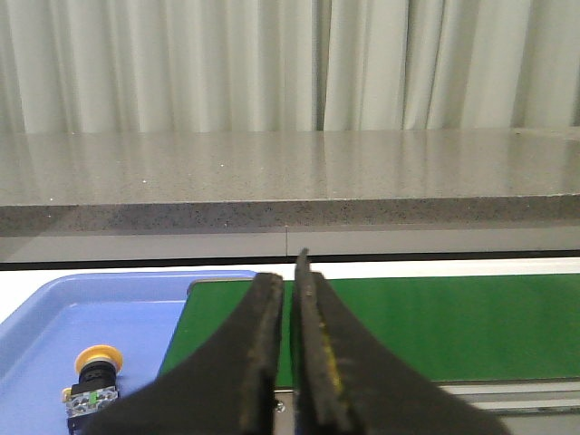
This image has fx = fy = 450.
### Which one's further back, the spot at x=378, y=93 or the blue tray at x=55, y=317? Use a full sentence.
Comparing the blue tray at x=55, y=317 and the spot at x=378, y=93, the more distant object is the spot at x=378, y=93.

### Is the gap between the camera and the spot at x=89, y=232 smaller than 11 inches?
No.

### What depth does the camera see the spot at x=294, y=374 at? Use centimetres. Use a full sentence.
Relative to the camera, the spot at x=294, y=374 sits at a depth of 10.3 centimetres.

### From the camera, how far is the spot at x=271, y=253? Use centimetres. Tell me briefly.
The spot at x=271, y=253 is at a depth of 63.1 centimetres.

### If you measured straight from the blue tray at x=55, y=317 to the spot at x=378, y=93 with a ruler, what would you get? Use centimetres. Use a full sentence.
The estimated distance from the spot at x=378, y=93 to the blue tray at x=55, y=317 is 77.2 centimetres.

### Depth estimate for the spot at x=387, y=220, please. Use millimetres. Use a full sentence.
Looking through the camera, the spot at x=387, y=220 is about 612 millimetres away.

